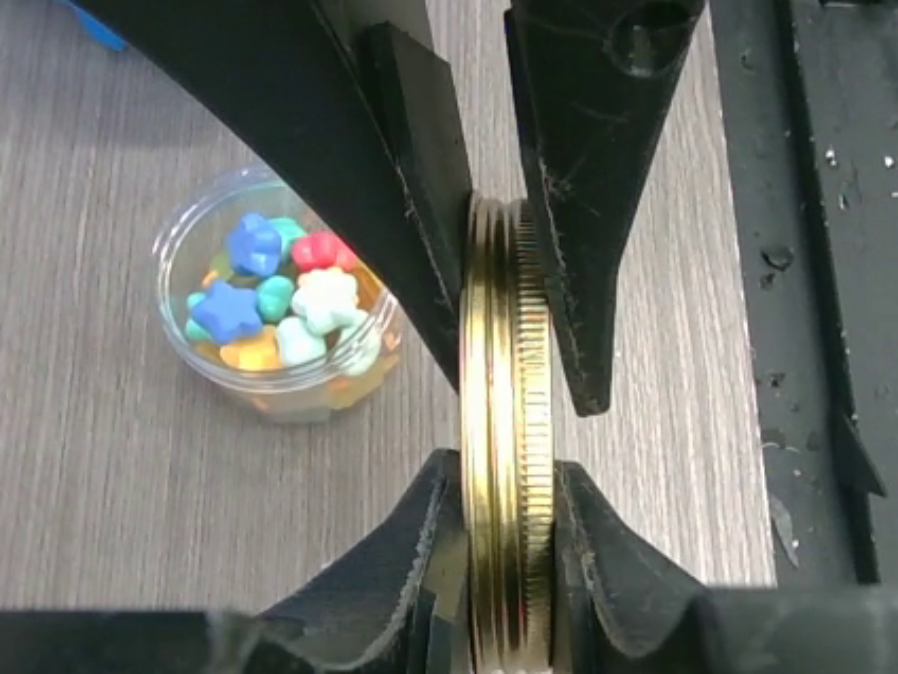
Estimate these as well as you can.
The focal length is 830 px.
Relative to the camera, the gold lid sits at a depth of 11.1 centimetres.
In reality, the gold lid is 1.2 centimetres wide.
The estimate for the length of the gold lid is 7.1 centimetres.
